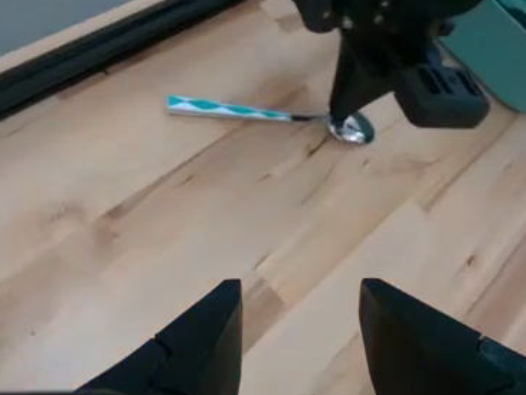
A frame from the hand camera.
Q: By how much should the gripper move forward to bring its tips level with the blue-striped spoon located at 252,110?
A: 0.290 m
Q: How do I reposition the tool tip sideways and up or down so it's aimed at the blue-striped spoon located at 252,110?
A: left: 0.017 m, then up: 0.009 m
